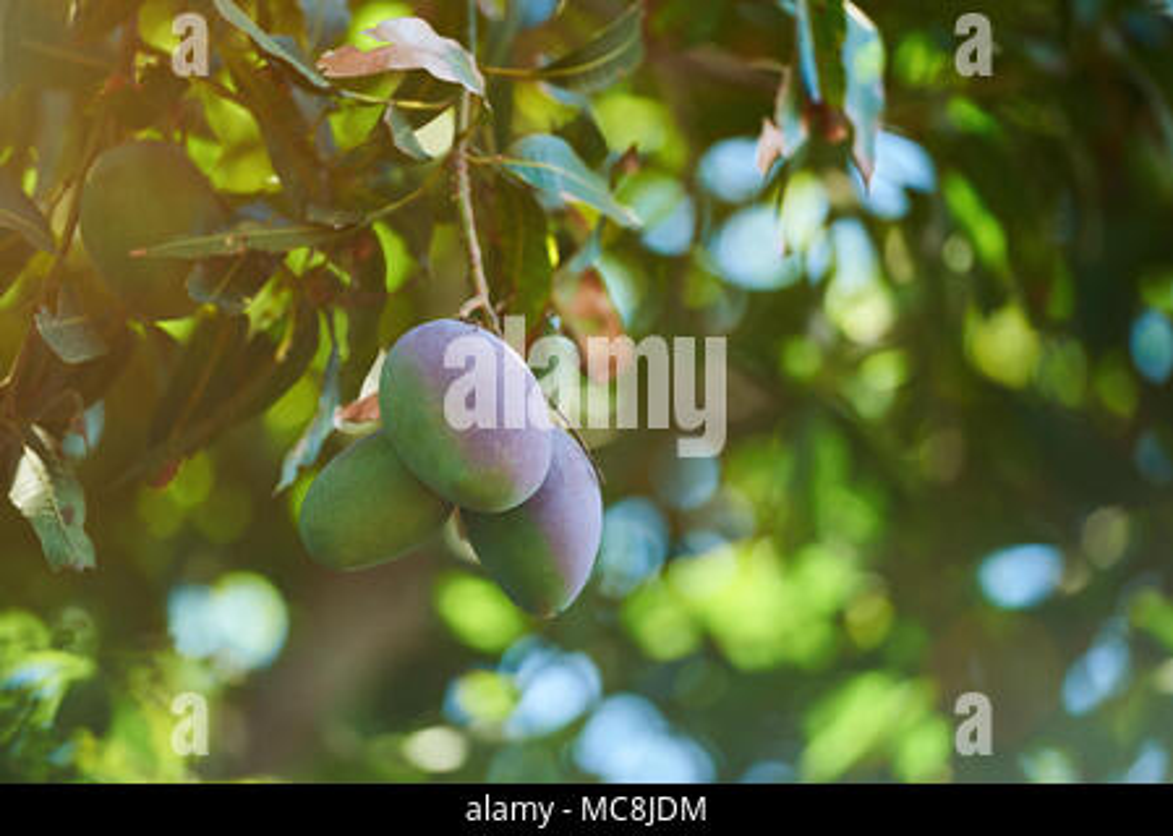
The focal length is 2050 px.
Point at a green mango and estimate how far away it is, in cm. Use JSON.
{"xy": [544, 536], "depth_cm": 112.6}
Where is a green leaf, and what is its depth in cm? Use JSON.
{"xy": [241, 241], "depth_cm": 118.6}
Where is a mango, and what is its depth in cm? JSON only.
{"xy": [466, 416], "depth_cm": 108.6}
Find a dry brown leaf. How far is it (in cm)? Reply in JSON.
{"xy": [406, 56], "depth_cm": 113.2}
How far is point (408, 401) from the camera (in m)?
1.096
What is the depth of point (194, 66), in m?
1.234
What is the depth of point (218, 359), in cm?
134.5
